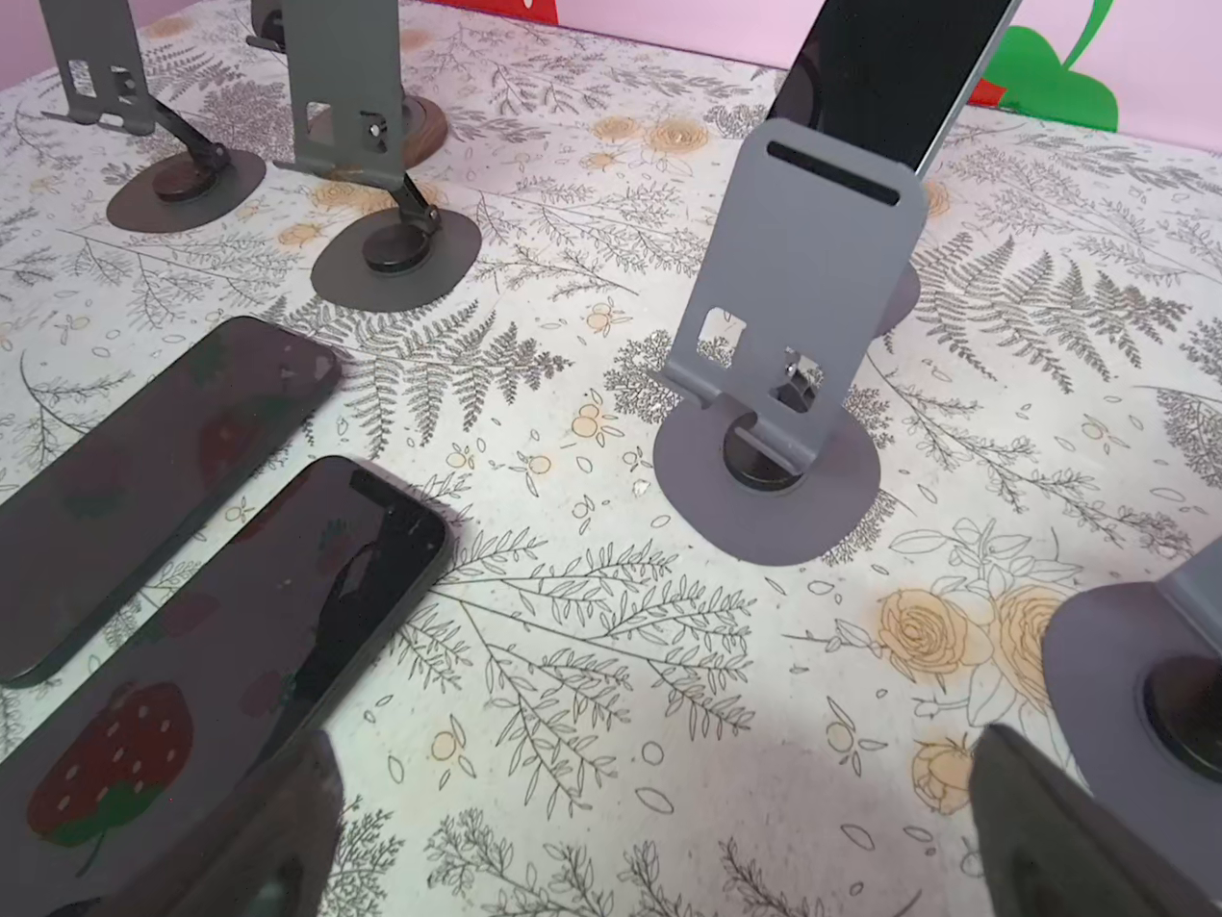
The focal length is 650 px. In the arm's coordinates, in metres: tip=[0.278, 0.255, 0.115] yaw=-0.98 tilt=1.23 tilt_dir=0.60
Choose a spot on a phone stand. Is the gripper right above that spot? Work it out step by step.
Phone stand: at (720, 455)
Spot straight below the gripper: (658, 896)
Gap right in the image ≈ 0.027 m
Gap up in the image ≈ 0.131 m
Image right, in the arm's axes = (cos(yaw), sin(yaw)) = (cos(-0.98), sin(-0.98)) = (0.557, -0.830)
Image up, in the arm's axes = (-sin(yaw), cos(yaw)) = (0.830, 0.557)
Move = gap right · image right + gap up · image up = 0.027 · (0.557, -0.830) + 0.131 · (0.830, 0.557) = (0.124, 0.051) m
New position = tip + move = (0.278, 0.255) + (0.124, 0.051) = (0.402, 0.306) m
Length of the move = √(0.124² + 0.051²) = 0.134 m
Lined up (within 0.02 m)? 0.134 ≥ 0.02, so no
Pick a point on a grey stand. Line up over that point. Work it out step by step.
Grey stand: at (207, 179)
Spot straight below the gripper: (658, 896)
Gap right in the image ≈ -0.261 m
Gap up in the image ≈ 0.323 m
Image right, in the arm's axes = (cos(yaw), sin(yaw)) = (cos(-0.98), sin(-0.98)) = (0.557, -0.830)
Image up, in the arm's axes = (-sin(yaw), cos(yaw)) = (0.830, 0.557)
Move = gap right · image right + gap up · image up = -0.261 · (0.557, -0.830) + 0.323 · (0.830, 0.557) = (0.123, 0.397) m
New position = tip + move = (0.278, 0.255) + (0.123, 0.397) = (0.401, 0.652) m
Length of the move = √(0.123² + 0.397²) = 0.416 m
Lined up before moving (within 0.02 m)? 0.416 ≥ 0.02, so no
